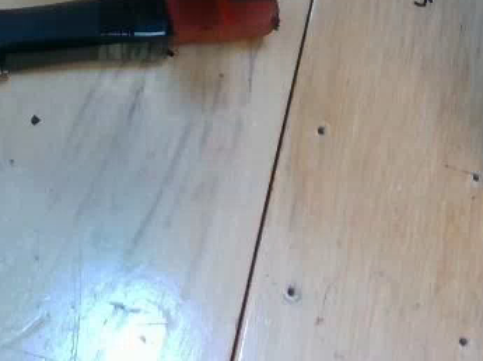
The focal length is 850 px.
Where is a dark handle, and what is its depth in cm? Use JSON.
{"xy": [118, 25], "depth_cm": 34.5}
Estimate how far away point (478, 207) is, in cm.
36.1
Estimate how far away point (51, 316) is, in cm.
31.5
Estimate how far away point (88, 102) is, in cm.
35.5
